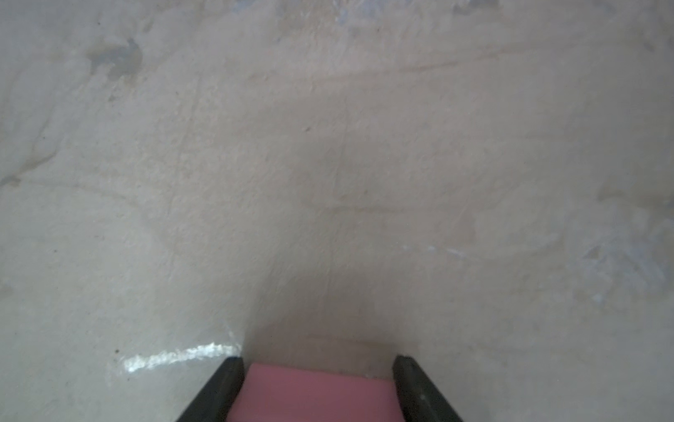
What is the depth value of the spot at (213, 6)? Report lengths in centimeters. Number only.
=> 10.6
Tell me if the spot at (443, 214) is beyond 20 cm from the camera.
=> no
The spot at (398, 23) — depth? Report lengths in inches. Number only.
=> 4.2
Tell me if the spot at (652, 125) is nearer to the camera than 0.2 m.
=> yes
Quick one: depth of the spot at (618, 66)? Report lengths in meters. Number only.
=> 0.106
